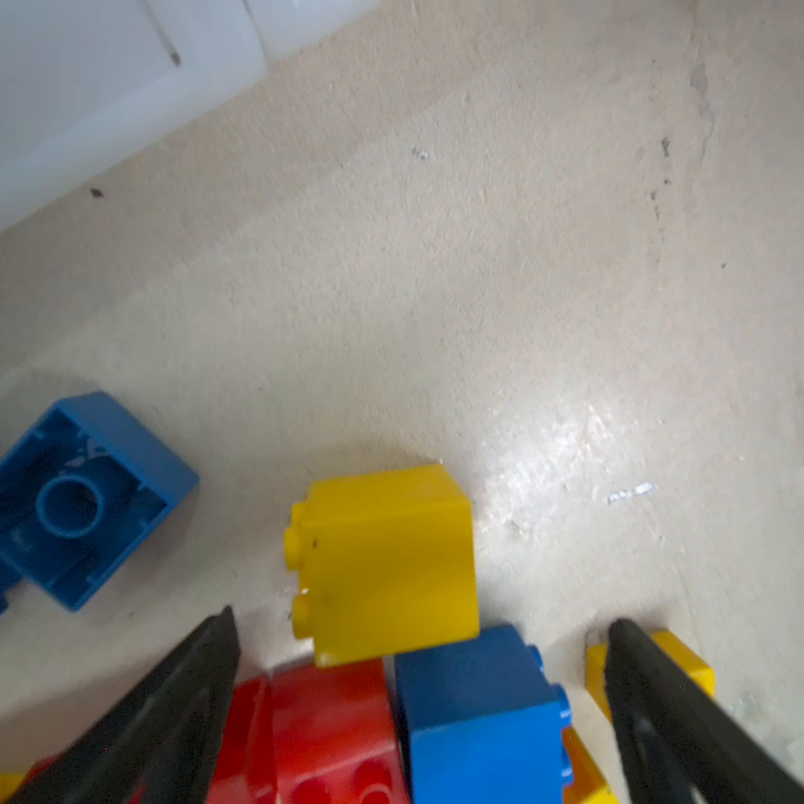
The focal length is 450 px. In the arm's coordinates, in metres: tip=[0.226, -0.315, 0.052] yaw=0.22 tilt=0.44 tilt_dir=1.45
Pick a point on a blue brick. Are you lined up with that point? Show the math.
Blue brick: at (478, 703)
Spot straight below the gripper: (411, 618)
Error right in the image ≈ 0.018 m
Error up in the image ≈ -0.026 m
Image right, in the arm's axes = (cos(yaw), sin(yaw)) = (cos(0.22), sin(0.22)) = (0.976, 0.218)
Image up, in the arm's axes = (-sin(yaw), cos(yaw)) = (-0.218, 0.976)
Move = error right * image right + error up * image up = 0.018 * (0.976, 0.218) + (-0.026) * (-0.218, 0.976) = (0.023, -0.021) m
New position = tip + move = (0.226, -0.315) + (0.023, -0.021) = (0.249, -0.336) m
Length of the move = sqrt(0.023^2 + (-0.021)^2) = 0.031 m
Lined up (within 0.02 m)? 0.031 >= 0.02, so no
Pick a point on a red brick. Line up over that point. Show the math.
Red brick: at (329, 731)
Spot straight below the gripper: (411, 618)
Error right in the image ≈ -0.019 m
Error up in the image ≈ -0.034 m
Image right, in the arm's axes = (cos(yaw), sin(yaw)) = (cos(0.22), sin(0.22)) = (0.976, 0.218)
Image up, in the arm's axes = (-sin(yaw), cos(yaw)) = (-0.218, 0.976)
Move = error right * image right + error up * image up = -0.019 * (0.976, 0.218) + (-0.034) * (-0.218, 0.976) = (-0.011, -0.037) m
New position = tip + move = (0.226, -0.315) + (-0.011, -0.037) = (0.215, -0.352) m
Length of the move = sqrt((-0.011)^2 + (-0.037)^2) = 0.039 m
Lined up before the move (within 0.02 m)? 0.039 >= 0.02, so no
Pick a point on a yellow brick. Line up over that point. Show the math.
Yellow brick: at (386, 557)
Spot straight below the gripper: (411, 618)
Error right in the image ≈ -0.005 m
Error up in the image ≈ 0.013 m
Image right, in the arm's axes = (cos(yaw), sin(yaw)) = (cos(0.22), sin(0.22)) = (0.976, 0.218)
Image up, in the arm's axes = (-sin(yaw), cos(yaw)) = (-0.218, 0.976)
Move = error right * image right + error up * image up = -0.005 * (0.976, 0.218) + 0.013 * (-0.218, 0.976) = (-0.008, 0.012) m
New position = tip + move = (0.226, -0.315) + (-0.008, 0.012) = (0.218, -0.303) m
Length of the move = sqrt((-0.008)^2 + 0.012^2) = 0.014 m
Lined up before the move (within 0.02 m)? 0.014 < 0.02, so yes
